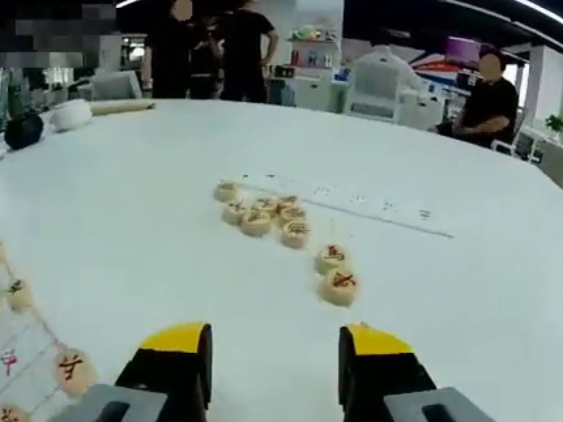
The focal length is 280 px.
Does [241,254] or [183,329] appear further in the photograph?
[241,254]

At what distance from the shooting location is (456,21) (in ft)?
11.753

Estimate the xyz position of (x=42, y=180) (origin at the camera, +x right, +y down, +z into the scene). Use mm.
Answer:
(-389, -44, 326)

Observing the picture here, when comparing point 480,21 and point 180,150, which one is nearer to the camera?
point 180,150

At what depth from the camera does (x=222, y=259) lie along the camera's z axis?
21.8 cm

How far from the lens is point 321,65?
335.4 cm

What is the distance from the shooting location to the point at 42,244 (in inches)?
7.90

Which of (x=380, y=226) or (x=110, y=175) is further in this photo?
(x=110, y=175)

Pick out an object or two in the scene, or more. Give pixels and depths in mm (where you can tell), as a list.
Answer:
- chessboard [34,333]
- thin strip [384,221]: 285 mm

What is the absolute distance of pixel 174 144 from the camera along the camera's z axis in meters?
0.481

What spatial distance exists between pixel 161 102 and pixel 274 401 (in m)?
1.098

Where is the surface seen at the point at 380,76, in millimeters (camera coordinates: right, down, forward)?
(859, -1140, 2065)

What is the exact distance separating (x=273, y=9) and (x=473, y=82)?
3416 millimetres

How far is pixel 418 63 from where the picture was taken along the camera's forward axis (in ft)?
13.807

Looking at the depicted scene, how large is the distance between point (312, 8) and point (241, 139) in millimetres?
3883

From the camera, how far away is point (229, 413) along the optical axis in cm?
11.1

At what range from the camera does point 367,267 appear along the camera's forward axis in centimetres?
21.9

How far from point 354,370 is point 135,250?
207 millimetres
